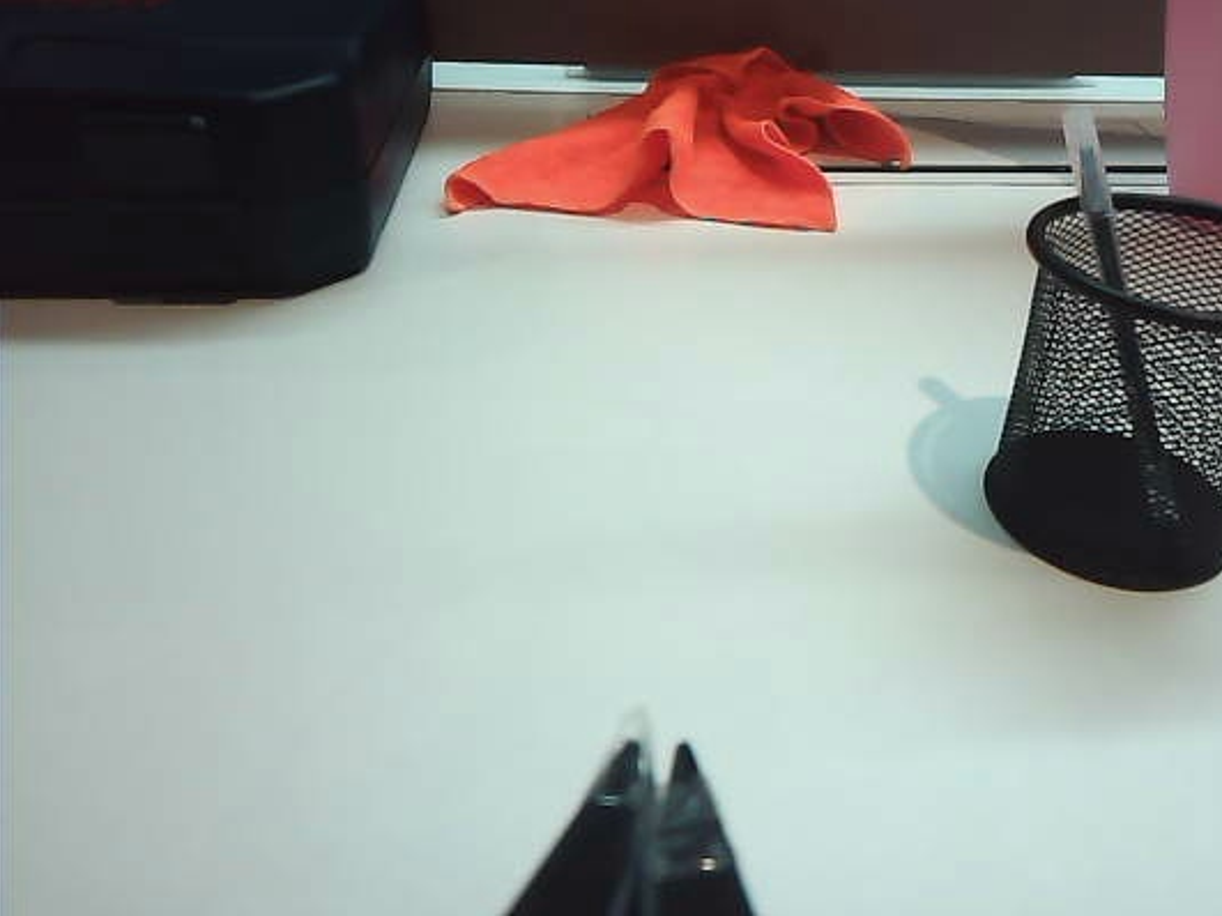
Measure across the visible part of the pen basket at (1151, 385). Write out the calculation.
Physical size ≈ 12.7 cm
Edge pixels: (1130, 588), (1197, 203)
Size in the image = √((1197 - 1130)² + (588 - 203)²) = 391 px
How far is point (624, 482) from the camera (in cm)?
36.0
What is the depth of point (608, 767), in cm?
26.4
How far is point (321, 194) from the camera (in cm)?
44.2
